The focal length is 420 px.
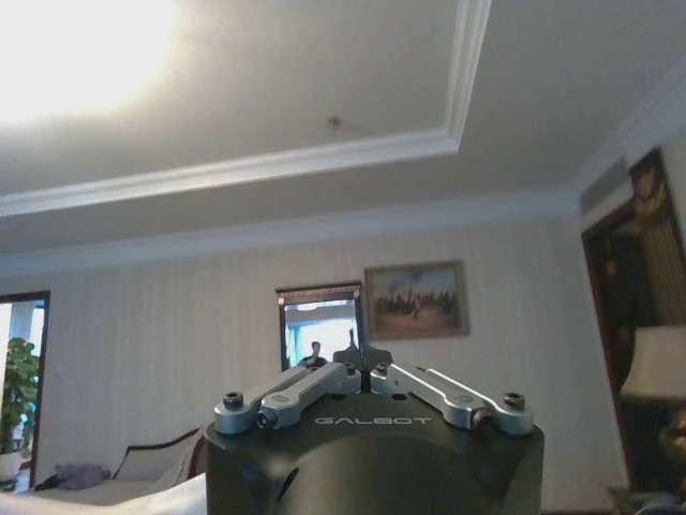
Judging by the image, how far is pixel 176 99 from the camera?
6.989 feet

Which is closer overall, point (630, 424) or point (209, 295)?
point (630, 424)

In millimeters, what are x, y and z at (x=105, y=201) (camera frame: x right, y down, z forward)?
(-1680, -425, 3018)

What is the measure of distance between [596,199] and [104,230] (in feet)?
13.082

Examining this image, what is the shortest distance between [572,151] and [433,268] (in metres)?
1.320

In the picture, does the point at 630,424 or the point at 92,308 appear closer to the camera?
the point at 630,424

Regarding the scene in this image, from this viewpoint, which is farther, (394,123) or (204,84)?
(394,123)

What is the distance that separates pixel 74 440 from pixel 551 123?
4.517 m

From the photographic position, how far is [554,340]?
3.230 m

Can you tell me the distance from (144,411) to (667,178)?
4.144 m

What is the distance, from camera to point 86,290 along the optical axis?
4.021 m

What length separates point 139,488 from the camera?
3.105m

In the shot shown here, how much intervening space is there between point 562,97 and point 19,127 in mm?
2888

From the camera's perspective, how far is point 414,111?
240.5 centimetres

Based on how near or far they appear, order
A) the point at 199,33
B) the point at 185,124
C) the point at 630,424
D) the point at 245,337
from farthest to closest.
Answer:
1. the point at 245,337
2. the point at 630,424
3. the point at 185,124
4. the point at 199,33

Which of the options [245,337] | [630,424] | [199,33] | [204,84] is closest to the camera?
[199,33]

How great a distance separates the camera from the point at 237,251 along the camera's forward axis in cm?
383.7

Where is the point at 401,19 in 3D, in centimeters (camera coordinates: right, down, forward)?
(26.1, -98.7, 171.5)

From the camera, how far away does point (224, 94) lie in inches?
83.78

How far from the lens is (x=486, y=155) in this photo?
2755 mm

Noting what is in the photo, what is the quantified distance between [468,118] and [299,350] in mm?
2204

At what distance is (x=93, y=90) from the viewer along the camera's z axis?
202.1cm

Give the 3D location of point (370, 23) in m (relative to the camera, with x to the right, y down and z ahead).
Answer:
(0.133, -0.977, 1.722)
